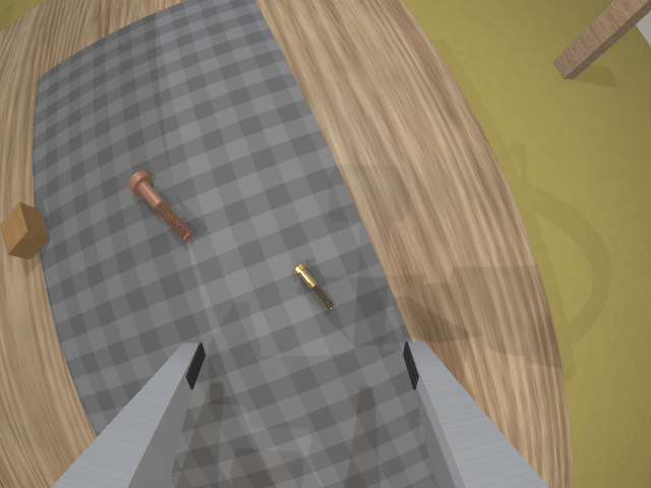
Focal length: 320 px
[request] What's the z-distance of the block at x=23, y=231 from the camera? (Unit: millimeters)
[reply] It's 145 millimeters away.
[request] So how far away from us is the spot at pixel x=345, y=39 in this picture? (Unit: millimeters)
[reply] It's 216 millimeters away.
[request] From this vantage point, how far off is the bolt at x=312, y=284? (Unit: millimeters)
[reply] Approximately 175 millimeters.
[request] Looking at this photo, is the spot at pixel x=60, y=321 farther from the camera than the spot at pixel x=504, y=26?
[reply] No.
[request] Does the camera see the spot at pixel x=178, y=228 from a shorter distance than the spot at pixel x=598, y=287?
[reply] Yes.
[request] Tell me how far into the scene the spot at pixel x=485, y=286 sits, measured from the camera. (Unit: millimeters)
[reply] The spot at pixel x=485, y=286 sits about 191 millimeters away.
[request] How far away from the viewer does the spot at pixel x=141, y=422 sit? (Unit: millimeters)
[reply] It's roughly 72 millimeters from the lens.
